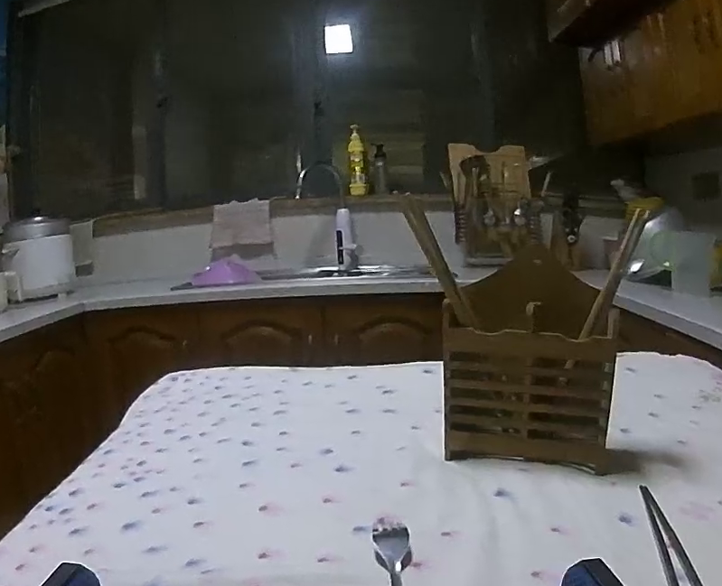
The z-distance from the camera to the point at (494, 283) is 0.50 meters.
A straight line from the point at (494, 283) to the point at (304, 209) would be 1.56 meters long.
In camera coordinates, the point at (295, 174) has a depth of 2.14 meters.
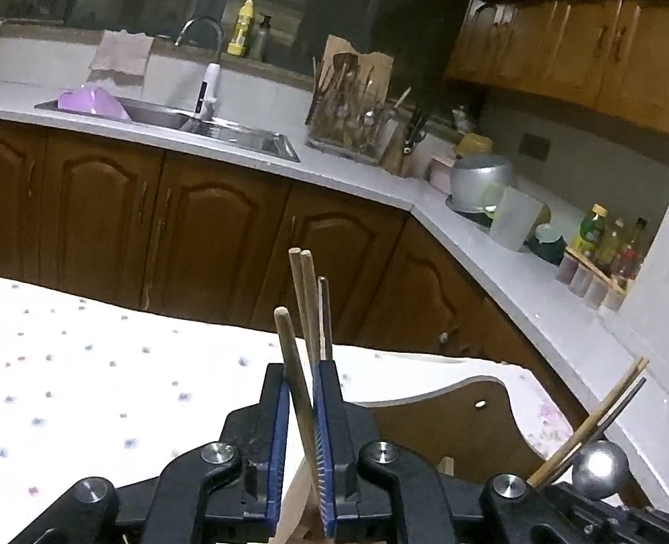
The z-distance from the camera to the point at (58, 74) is 1.23 meters.
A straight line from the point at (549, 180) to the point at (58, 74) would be 1.93 meters long.
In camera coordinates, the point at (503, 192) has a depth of 1.15 meters.
